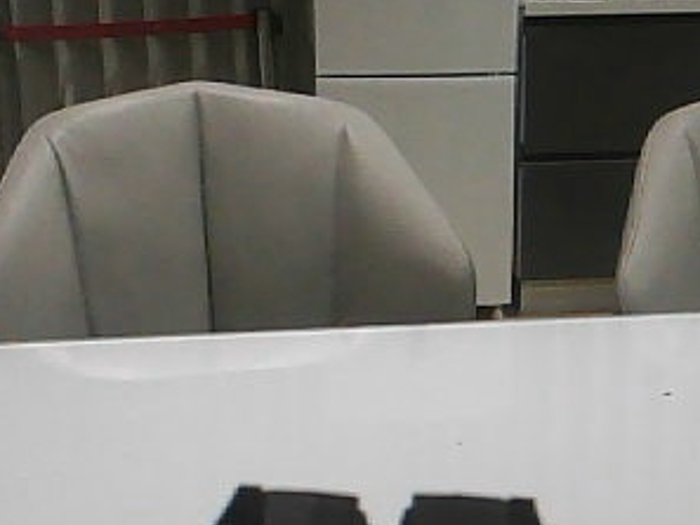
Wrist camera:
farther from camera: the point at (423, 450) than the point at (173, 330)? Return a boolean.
false

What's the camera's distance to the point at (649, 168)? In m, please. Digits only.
1.126

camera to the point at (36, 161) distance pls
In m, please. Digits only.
1.153

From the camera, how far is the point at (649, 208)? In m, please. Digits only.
1.089

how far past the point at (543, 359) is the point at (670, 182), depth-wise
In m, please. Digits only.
0.254

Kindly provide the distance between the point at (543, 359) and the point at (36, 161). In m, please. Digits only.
0.569

